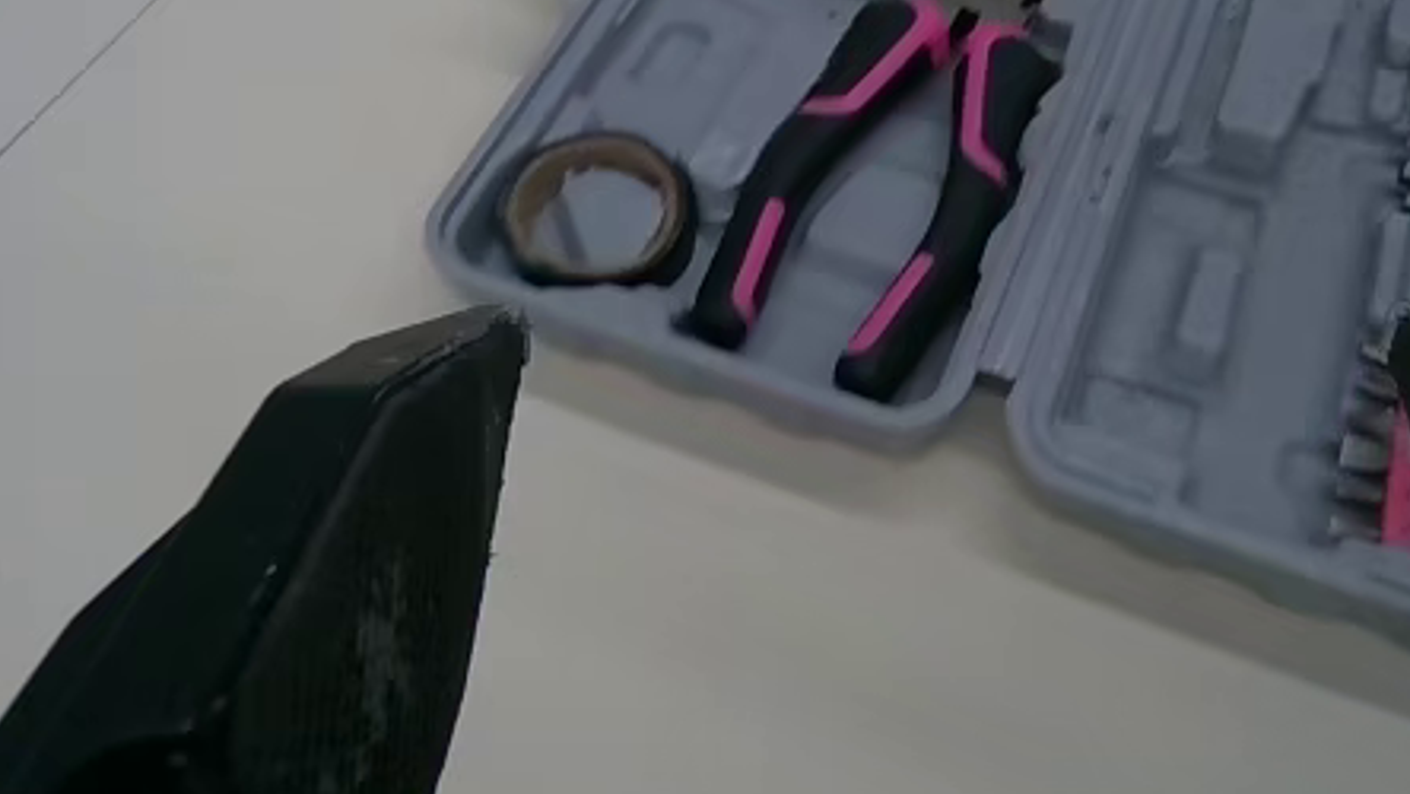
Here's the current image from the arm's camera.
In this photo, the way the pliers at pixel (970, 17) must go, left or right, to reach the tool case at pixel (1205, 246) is right.
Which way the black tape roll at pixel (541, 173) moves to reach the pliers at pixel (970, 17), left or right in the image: right.
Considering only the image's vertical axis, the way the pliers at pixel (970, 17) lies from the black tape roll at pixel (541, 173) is up.
